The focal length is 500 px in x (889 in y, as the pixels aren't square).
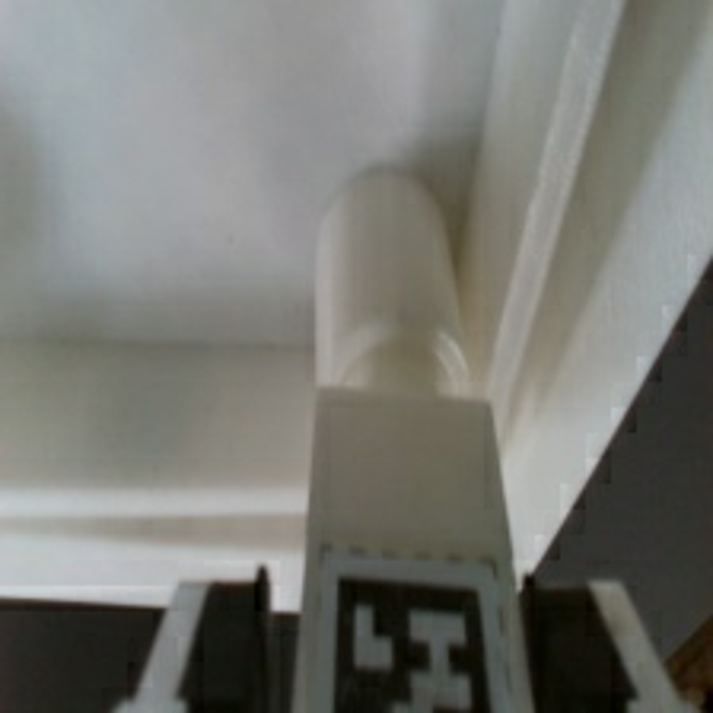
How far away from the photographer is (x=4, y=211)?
11.5 cm

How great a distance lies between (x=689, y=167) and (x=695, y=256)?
1.4 centimetres

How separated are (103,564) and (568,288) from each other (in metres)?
0.117

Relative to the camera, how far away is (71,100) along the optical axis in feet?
0.341

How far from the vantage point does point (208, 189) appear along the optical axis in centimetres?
11.6

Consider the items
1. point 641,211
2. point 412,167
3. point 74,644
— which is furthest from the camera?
point 74,644

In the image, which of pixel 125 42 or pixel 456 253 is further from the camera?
pixel 456 253

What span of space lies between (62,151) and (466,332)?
97 millimetres

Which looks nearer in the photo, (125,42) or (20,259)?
(125,42)

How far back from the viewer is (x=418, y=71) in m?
0.106

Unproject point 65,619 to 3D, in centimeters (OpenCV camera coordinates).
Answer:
(-12.3, 6.2, 20.8)

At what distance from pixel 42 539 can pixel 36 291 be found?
0.034 metres

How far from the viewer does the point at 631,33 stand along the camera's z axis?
0.272 feet

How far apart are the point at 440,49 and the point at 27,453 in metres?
0.109

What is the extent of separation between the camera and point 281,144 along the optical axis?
0.112 metres

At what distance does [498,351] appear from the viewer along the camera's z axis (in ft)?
0.382

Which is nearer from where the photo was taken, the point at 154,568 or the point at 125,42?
the point at 125,42

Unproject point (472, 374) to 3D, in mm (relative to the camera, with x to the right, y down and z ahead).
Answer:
(28, 3, 127)

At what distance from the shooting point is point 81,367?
0.129 metres

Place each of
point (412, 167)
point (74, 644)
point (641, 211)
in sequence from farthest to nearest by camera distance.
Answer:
1. point (74, 644)
2. point (412, 167)
3. point (641, 211)

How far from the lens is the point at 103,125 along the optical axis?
0.107 metres

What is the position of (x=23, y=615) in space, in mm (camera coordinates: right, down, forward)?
(-137, 61, 204)
